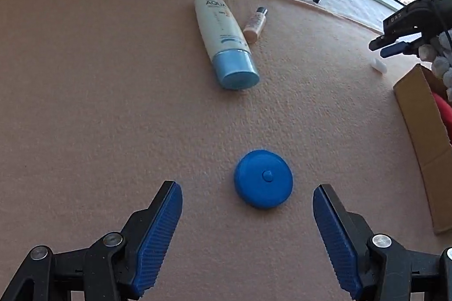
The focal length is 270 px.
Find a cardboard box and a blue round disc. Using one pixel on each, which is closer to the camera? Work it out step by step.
Cardboard box: at (444, 183), depth ≈ 28.1 cm
Blue round disc: at (262, 175), depth ≈ 21.5 cm
Comparison: 21.5 < 28.1
Closer: blue round disc
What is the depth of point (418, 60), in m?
0.562
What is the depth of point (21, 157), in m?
0.150
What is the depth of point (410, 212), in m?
0.278
